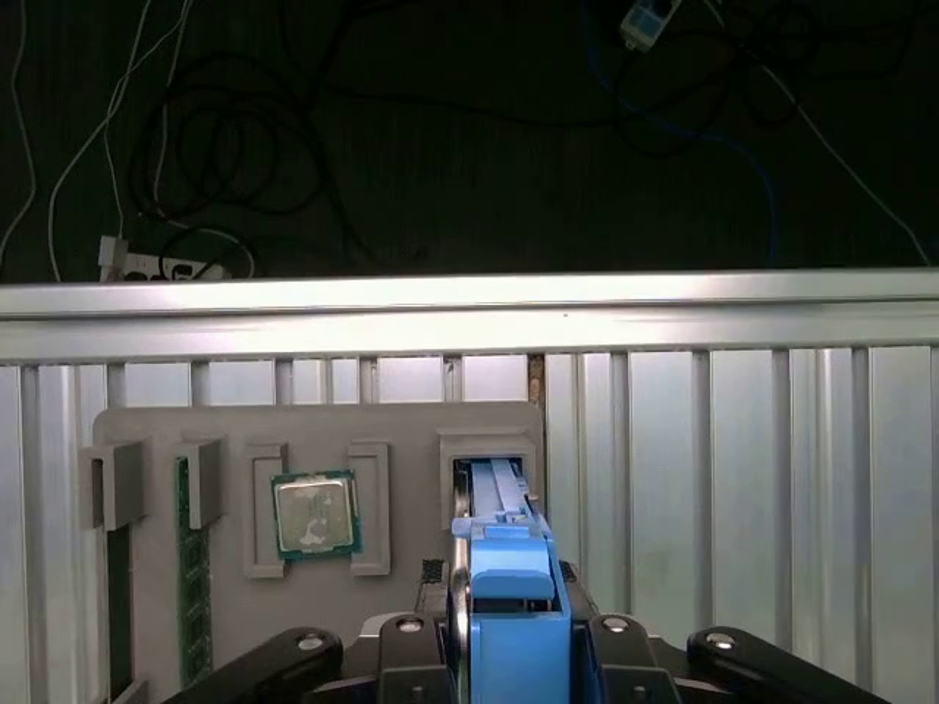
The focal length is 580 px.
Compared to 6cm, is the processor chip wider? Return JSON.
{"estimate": false}
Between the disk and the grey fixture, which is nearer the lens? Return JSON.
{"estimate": "disk"}
